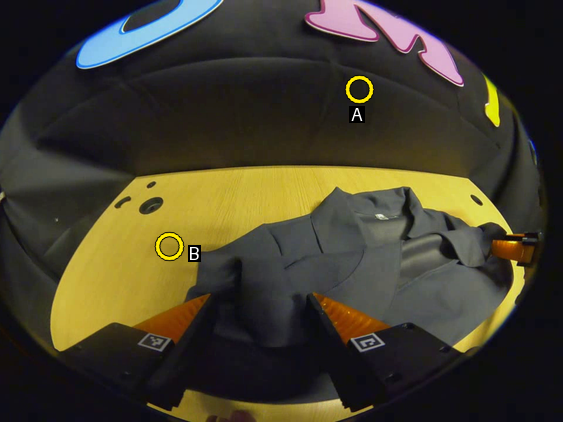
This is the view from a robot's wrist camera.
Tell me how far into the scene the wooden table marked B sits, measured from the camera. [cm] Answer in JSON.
{"answer_cm": 21.6}
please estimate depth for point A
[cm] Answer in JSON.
{"answer_cm": 22.9}
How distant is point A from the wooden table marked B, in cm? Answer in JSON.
{"answer_cm": 40.1}
